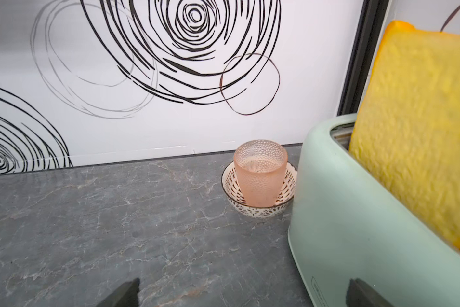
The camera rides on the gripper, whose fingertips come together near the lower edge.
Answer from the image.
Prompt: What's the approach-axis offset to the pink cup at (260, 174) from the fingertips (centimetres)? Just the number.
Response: 17.7

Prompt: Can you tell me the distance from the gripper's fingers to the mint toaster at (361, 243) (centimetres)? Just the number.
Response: 8.6

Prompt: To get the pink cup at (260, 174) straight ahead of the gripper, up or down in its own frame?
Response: down

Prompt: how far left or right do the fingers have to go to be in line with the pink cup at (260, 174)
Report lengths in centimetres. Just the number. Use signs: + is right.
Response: 1.7

